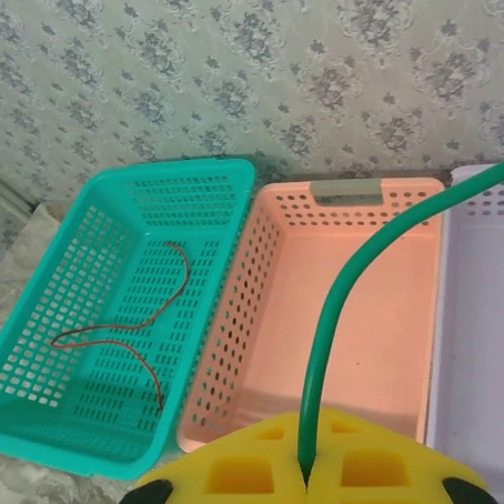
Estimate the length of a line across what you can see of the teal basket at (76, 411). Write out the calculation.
Real size: about 36.0 cm
Edges: (52, 467), (149, 164)
Size in the image = sqrt((149 - 52)^2 + (467 - 164)^2) = 318 px
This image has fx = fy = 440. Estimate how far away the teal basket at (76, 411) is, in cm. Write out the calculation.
Distance from the camera = focal length * real size / size in the image = 440 * 36.0 / 318 = 49.8 cm
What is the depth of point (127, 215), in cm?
62.2
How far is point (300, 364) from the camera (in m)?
0.46
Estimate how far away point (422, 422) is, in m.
0.32
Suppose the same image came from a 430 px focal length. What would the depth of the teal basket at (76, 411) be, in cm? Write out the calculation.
Distance from the camera = focal length * real size / size in the image = 430 * 36.0 / 318 = 48.7 cm
